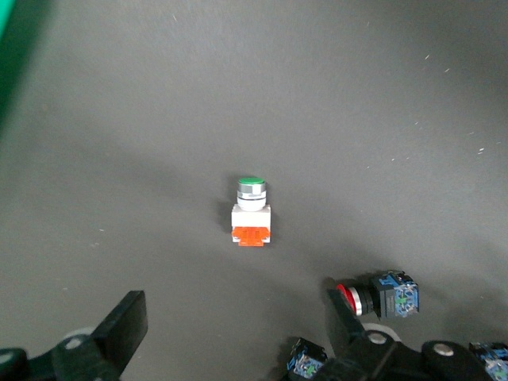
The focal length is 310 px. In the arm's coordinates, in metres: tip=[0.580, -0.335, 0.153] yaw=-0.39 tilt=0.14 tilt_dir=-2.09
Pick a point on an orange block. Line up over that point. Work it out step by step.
Orange block: pixel (249, 236)
Going straight down, the gripper lands at: (247, 228)
Offset right in the picture ≈ 0.001 m
Offset up in the picture ≈ -0.008 m
Picture right, in the arm's axes = (cos(yaw), sin(yaw)) = (cos(-0.39), sin(-0.39)) = (0.925, -0.380)
Picture up, in the arm's axes = (-sin(yaw), cos(yaw)) = (0.380, 0.925)
Move = offset right × picture right + offset up × picture up = 0.001 × (0.925, -0.380) + (-0.008) × (0.380, 0.925) = (-0.002, -0.008) m
New position = tip + move = (0.580, -0.335) + (-0.002, -0.008) = (0.578, -0.343) m
Length of the move = √((-0.002)² + (-0.008)²) = 0.008 m
Lined up before the move (within 0.02 m)? 0.008 < 0.02, so yes
